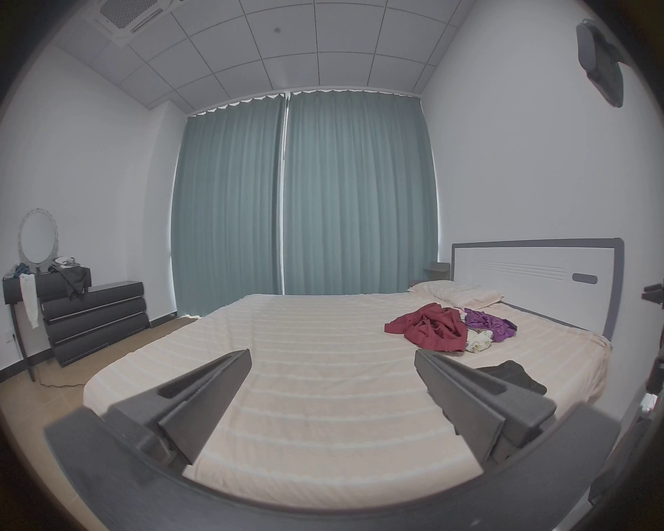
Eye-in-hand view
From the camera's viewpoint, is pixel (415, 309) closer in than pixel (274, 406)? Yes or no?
No.

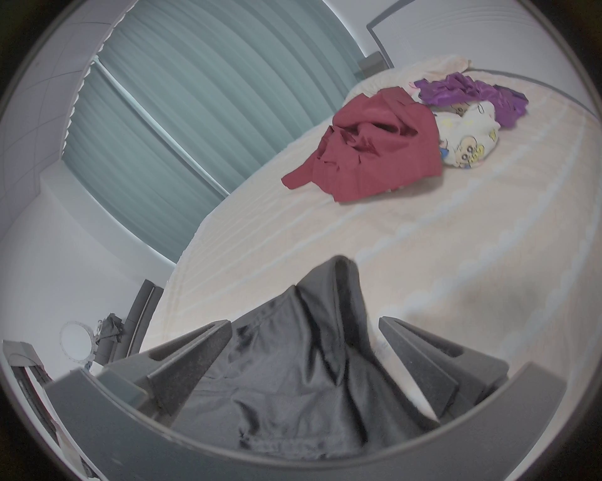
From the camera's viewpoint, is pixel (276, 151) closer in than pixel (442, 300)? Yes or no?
No.

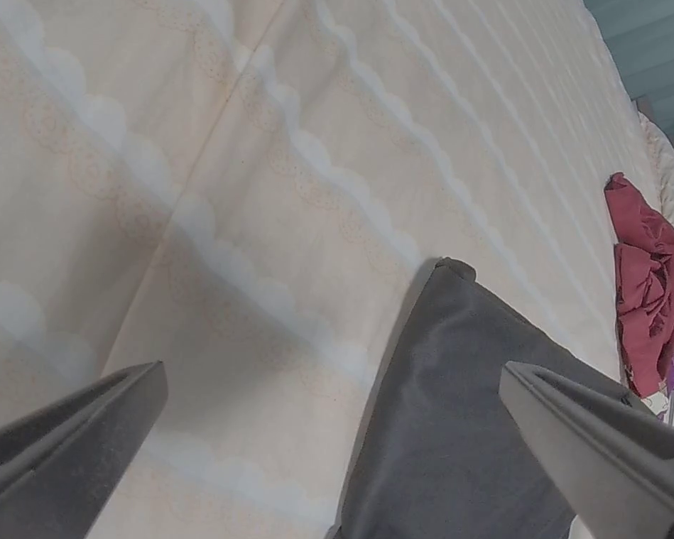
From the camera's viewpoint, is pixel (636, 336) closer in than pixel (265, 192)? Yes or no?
No.

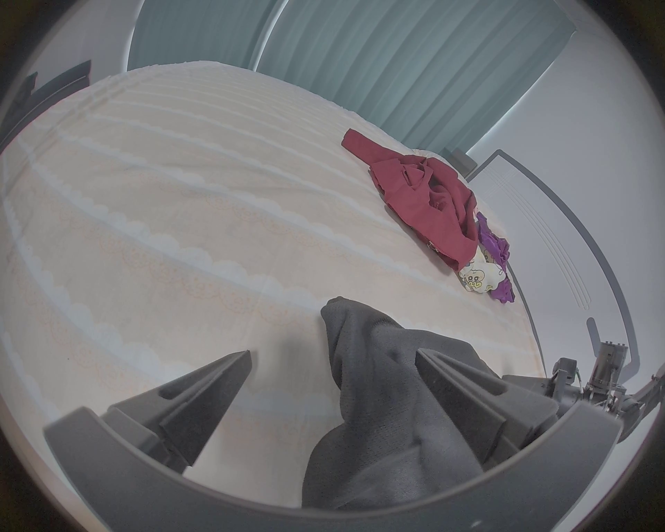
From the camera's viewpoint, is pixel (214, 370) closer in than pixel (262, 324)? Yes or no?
Yes.

